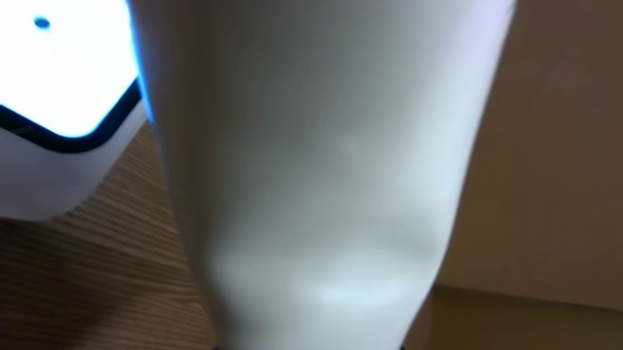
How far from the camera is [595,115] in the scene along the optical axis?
23.3 cm

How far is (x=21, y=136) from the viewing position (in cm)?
11.1

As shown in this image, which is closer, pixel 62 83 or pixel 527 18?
pixel 62 83

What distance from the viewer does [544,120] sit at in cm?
24.8

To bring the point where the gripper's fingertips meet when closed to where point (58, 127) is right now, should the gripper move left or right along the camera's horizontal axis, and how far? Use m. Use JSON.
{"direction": "left", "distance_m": 0.094}

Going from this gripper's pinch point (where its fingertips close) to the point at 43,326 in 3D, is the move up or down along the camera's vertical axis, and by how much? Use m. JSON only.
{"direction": "down", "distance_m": 0.043}

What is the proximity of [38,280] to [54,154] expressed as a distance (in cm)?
8.5

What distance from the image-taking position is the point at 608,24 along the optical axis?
0.179m

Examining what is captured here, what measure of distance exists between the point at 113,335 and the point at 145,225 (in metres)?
0.066

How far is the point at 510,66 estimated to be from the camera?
0.214 metres

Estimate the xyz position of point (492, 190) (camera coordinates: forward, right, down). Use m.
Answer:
(0.345, 0.201, 0.018)

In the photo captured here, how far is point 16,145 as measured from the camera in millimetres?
111

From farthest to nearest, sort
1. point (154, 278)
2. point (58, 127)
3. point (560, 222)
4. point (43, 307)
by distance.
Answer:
1. point (560, 222)
2. point (154, 278)
3. point (43, 307)
4. point (58, 127)

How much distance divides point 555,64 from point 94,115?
265mm

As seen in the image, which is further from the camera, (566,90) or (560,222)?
(560,222)

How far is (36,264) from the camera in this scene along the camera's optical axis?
6.28 inches

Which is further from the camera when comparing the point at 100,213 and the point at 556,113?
the point at 556,113

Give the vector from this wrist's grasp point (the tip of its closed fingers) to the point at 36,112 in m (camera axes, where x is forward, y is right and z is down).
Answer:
(0.018, -0.098, -0.057)

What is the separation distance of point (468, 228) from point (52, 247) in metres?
0.440

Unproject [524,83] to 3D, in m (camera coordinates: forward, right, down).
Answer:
(0.223, 0.154, -0.065)

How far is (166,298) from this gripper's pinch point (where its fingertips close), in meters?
0.159

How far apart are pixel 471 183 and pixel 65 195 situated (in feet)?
1.147

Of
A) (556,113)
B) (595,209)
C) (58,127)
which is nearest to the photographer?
(58,127)

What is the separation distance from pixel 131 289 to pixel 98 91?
12.8 cm

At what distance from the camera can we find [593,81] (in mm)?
210

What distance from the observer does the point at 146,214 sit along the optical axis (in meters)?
0.206

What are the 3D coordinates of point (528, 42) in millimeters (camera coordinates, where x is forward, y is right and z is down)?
(197, 138, -83)
